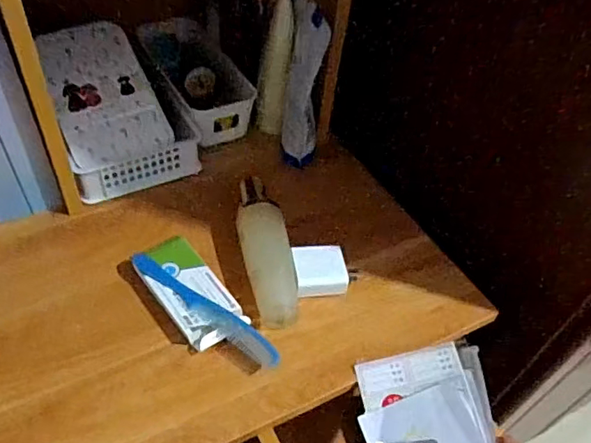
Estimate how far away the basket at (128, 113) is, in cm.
60.8
